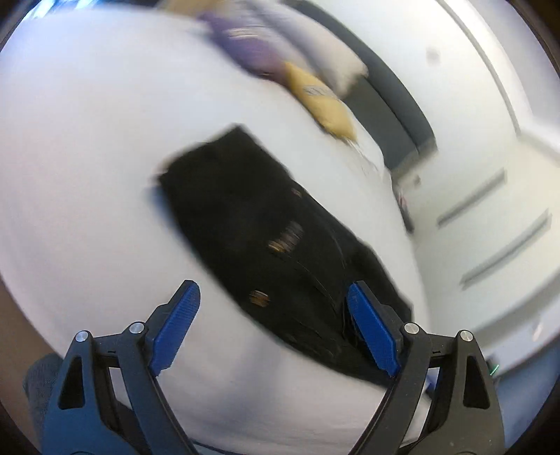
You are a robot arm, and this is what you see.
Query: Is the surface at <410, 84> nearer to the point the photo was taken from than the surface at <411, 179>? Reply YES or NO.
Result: YES
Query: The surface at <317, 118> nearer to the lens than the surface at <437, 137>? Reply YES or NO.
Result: YES
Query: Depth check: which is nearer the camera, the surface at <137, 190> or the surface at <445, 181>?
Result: For the surface at <137, 190> versus the surface at <445, 181>, closer to the camera is the surface at <137, 190>.
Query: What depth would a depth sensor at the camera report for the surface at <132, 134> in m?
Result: The surface at <132, 134> lies at roughly 0.26 metres from the camera.
